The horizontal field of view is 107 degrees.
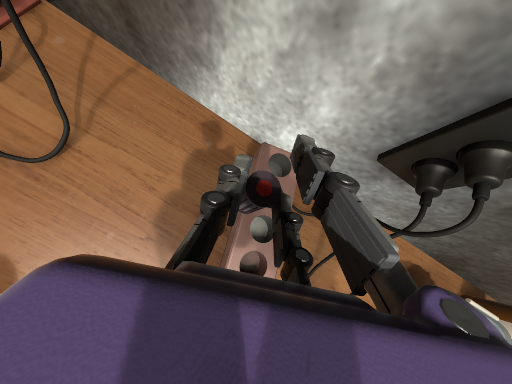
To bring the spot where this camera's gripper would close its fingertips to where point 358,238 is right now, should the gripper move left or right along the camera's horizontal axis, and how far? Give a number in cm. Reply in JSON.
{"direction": "right", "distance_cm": 2.6}

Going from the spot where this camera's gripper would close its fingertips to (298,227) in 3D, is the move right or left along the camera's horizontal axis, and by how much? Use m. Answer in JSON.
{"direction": "right", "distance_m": 0.024}

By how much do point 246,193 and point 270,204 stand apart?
2.2cm

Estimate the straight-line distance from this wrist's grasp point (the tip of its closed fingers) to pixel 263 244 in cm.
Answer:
13.0

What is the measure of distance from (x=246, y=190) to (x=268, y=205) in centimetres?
2.2

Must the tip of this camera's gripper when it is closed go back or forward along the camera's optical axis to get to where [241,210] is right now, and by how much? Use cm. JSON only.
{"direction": "forward", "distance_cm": 5.6}

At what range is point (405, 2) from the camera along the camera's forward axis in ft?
0.416

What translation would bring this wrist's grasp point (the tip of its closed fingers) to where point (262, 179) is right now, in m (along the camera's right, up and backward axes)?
(-0.002, 0.004, -0.014)

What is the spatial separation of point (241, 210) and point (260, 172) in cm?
5.9

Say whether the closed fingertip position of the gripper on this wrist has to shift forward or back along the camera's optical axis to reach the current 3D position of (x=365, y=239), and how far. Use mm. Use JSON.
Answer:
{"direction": "back", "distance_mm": 88}

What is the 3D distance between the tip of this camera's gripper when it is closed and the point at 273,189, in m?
0.017

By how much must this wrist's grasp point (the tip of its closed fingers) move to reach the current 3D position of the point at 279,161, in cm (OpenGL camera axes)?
(3.0, 4.3, -16.3)

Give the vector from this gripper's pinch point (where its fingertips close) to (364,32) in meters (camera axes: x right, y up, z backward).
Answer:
(0.078, 0.119, -0.003)

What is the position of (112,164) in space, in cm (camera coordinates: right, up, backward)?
(-20.4, 3.9, -27.0)

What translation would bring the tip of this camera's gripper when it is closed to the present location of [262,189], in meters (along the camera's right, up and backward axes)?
(-0.002, -0.005, -0.011)

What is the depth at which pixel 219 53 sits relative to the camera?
0.763 ft

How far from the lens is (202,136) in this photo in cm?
31.4

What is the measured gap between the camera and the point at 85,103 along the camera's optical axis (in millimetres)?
276

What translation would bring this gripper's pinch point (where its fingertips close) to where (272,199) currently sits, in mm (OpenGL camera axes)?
(6, -13, -13)

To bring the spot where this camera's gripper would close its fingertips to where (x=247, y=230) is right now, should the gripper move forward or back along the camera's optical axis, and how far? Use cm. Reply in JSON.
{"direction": "forward", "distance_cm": 10.3}
